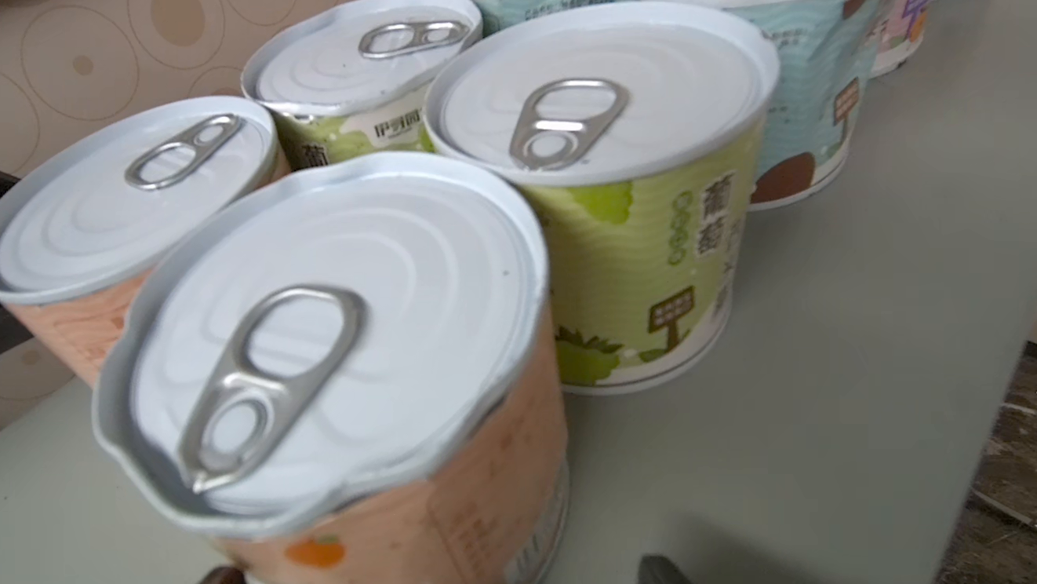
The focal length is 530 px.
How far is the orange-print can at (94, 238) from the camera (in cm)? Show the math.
Physical size ≈ 7.3 cm
Edges: (20, 321), (225, 96)
Size in the image = √((225 − 20)² + (321 − 96)²) = 304 px
Distance = focal length × physical size ÷ size in the image = 530 × 7.3 ÷ 304 = 12.7 cm
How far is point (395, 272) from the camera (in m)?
0.089
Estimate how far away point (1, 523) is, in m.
0.147
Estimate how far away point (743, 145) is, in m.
0.098
